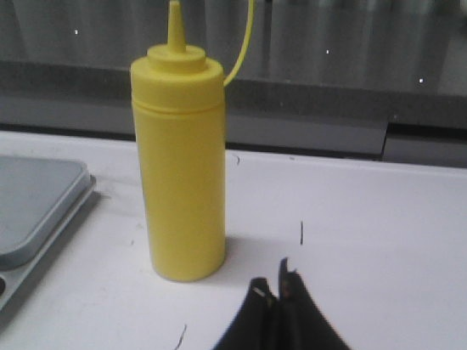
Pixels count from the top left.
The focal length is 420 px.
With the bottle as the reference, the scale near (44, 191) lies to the left in the picture.
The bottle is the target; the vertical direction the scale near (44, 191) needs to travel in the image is up.
